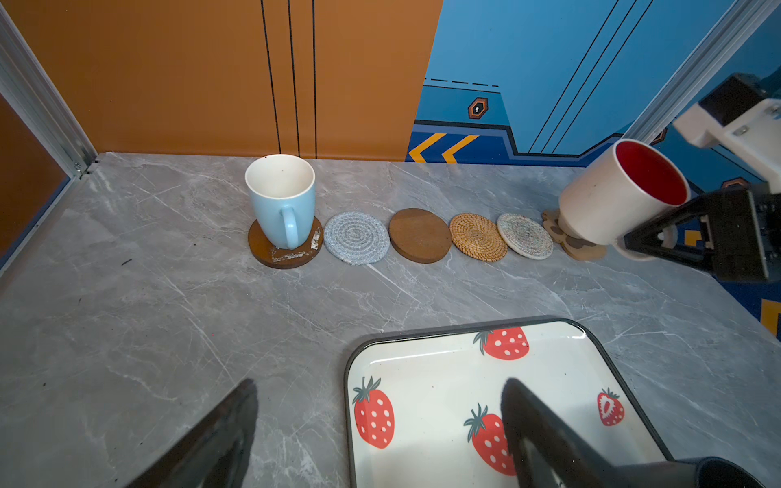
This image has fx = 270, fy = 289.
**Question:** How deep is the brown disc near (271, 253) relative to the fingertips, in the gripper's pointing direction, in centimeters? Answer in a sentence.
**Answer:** In the gripper's forward direction, the gap from the tips to the brown disc near (271, 253) measures 28.2 cm.

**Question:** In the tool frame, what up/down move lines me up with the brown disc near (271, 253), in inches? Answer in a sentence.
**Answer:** For the arm to point straight at the brown disc near (271, 253), its up/down shift in the gripper's own frame is 4.1 in down.

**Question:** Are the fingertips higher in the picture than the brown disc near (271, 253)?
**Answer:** No.

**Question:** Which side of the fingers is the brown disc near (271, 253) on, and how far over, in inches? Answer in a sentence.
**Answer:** For the fingers to line up with the brown disc near (271, 253), the hand should shift 6.0 in to the left.

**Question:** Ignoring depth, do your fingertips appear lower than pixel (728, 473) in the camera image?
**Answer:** No.

